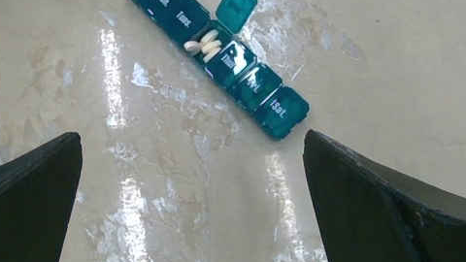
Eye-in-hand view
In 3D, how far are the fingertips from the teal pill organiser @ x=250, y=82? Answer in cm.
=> 17.1
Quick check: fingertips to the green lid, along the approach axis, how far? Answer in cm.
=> 17.3
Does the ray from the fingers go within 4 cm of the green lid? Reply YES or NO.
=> NO
